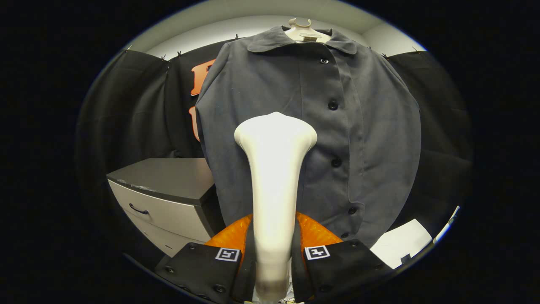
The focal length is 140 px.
The white garment steamer located at (274, 177) appears at a camera distance of one hundred fifteen millimetres.
The z-distance from the camera to the spot at pixel (230, 79) is one hundred ninety-nine millimetres.
From the grey drawer cabinet located at (168, 198) to the dark grey jacket located at (371, 139) it is four hundred six millimetres.
Along the camera's viewing axis, the dark grey jacket located at (371, 139) is one hundred ninety-six millimetres out.
The spot at pixel (289, 95) has a depth from the camera of one hundred ninety-eight millimetres.
From the lens, the spot at pixel (293, 109) is about two hundred two millimetres away.
